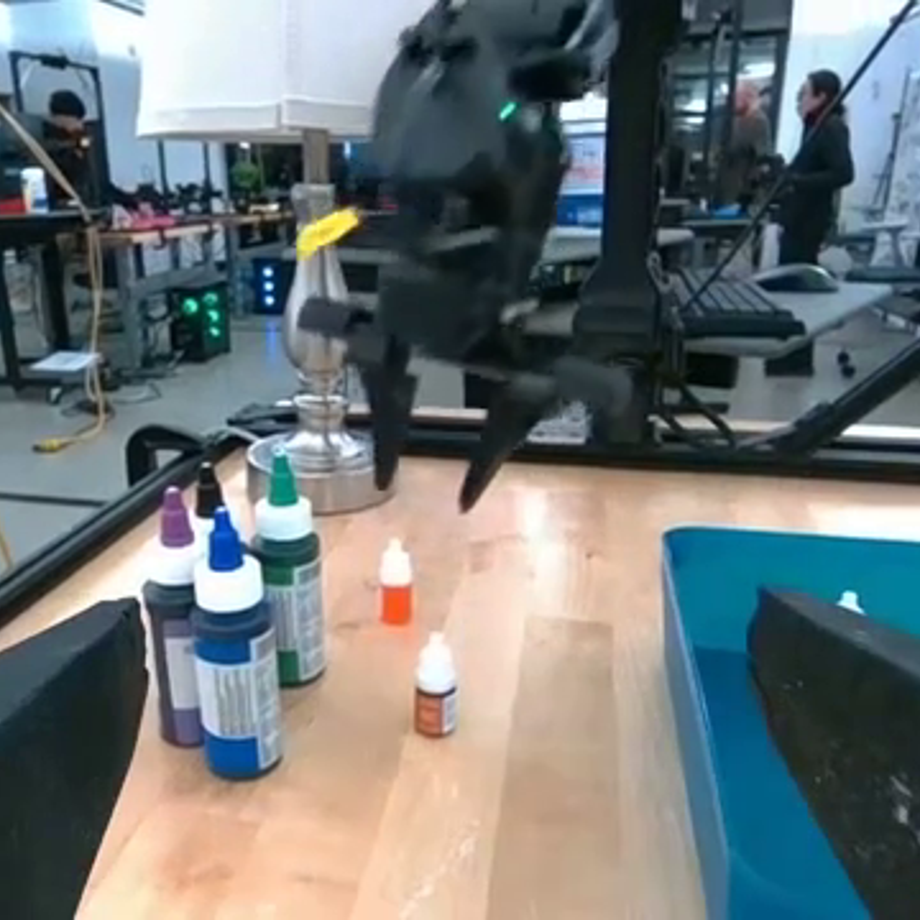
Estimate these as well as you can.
(1) Which vertical adjustment, up or down in the camera picture, aims the jaws straight at the small bottle near x=435, y=673?
Solution: down
(2) Which vertical adjustment, up or down in the camera picture, aims the jaws straight at the food coloring bottle near x=236, y=652?
Solution: down
(3) Which vertical adjustment, up or down in the camera picture, aims the jaws straight at the lamp near x=264, y=67?
Solution: up
(4) Relative to my gripper, is the lamp near x=264, y=67 on the left or the right?
Solution: left
(5) Horizontally speaking, is the food coloring bottle near x=236, y=652 right of the tool tip?
Solution: nope
(6) how much further does the gripper need to advance to be level with the food coloring bottle near x=236, y=652
Answer in millimeters. A rough figure will do.
Solution: about 194 millimeters
(7) What is the projected distance from the fingertips to the small bottle near x=435, y=673 along the approach direction? Answer in millimeters. A rough figure will do.
Solution: about 231 millimeters
